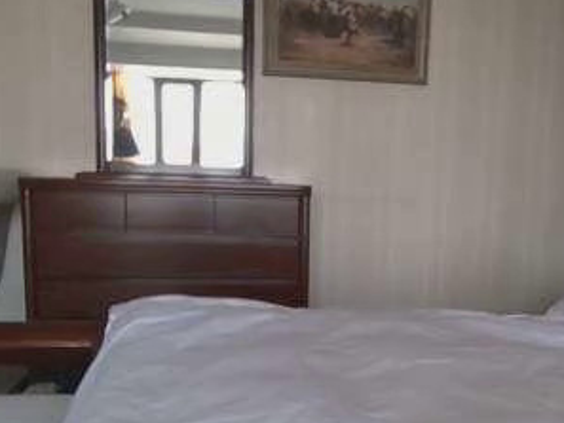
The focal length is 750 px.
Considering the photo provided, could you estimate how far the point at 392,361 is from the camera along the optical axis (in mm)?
1223

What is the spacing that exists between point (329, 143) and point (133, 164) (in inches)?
35.96

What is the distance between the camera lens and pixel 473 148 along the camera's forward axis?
376.4cm

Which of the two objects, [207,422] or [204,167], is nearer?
[207,422]

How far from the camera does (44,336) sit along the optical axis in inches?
65.97

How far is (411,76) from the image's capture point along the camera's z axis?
3.713 m

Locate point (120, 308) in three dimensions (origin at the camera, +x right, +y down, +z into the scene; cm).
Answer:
(-35.9, 22.3, 174.2)

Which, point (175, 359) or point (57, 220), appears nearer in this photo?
point (175, 359)

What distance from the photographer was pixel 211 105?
3.618 metres

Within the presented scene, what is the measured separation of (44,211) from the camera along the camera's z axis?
3156mm

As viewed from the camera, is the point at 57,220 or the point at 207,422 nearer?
the point at 207,422

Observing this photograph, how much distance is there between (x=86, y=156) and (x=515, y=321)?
2453mm

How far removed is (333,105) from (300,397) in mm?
2793

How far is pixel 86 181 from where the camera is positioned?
316.8cm

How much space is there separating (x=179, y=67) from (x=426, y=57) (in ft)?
3.840

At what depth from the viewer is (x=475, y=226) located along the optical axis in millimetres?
3779

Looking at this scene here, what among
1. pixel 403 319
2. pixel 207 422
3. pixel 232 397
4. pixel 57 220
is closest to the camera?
pixel 207 422

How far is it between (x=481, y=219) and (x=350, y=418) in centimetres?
299.4

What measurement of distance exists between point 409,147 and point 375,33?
1.845 feet

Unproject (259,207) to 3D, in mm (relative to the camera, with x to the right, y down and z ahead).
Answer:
(-88, -8, 3227)

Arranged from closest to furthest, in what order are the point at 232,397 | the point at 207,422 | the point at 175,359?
the point at 207,422 → the point at 232,397 → the point at 175,359

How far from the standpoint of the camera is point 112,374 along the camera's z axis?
1209mm

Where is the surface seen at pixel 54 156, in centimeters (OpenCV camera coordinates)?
(-101.2, -23.4, 361.1)
